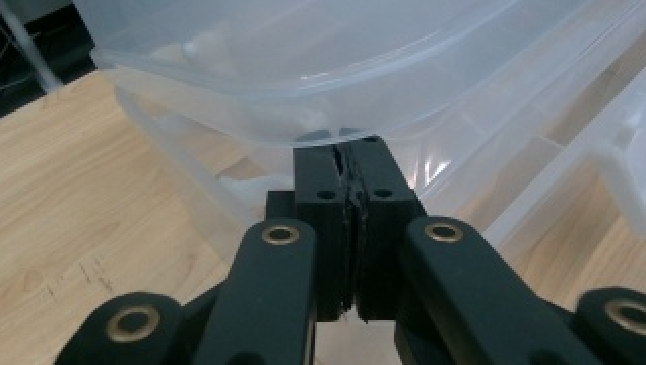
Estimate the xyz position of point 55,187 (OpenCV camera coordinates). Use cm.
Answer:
(-19.2, 0.4, 30.7)

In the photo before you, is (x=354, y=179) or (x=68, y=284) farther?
(x=68, y=284)

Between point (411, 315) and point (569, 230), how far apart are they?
213mm

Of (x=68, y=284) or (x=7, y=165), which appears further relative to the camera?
(x=7, y=165)

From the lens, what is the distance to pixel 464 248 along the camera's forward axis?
7.5 centimetres

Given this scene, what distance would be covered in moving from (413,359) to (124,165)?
0.291 metres

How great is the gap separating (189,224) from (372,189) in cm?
21.2

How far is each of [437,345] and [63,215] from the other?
28.6cm

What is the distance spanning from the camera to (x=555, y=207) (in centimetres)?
25.5

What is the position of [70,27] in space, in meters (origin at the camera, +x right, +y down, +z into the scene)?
(-1.055, -0.648, 1.778)

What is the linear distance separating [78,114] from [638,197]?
0.385 metres

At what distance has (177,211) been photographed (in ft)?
0.937

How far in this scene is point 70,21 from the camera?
177.3 cm

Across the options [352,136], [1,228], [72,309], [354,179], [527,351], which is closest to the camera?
[527,351]

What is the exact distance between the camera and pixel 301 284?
0.066 m

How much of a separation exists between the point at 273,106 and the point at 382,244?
0.058 meters

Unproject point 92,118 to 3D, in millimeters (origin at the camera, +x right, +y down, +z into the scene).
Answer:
(-191, -53, 356)

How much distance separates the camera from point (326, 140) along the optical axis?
12.5 centimetres

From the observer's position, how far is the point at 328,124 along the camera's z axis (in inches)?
5.08

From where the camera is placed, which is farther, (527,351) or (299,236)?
(299,236)

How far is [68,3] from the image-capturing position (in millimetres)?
1414

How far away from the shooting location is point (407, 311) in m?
0.084

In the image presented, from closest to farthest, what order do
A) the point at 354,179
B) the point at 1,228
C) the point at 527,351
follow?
the point at 527,351 < the point at 354,179 < the point at 1,228
